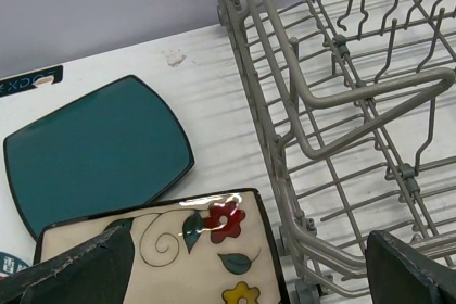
Say right or left: where is the teal square plate near [108, 153] relative to the gripper jaws in the photo? Left.
After the gripper moves 4 inches in its pointing direction, are the fingertips short of the point level with the teal square plate near [108, 153]? Yep.
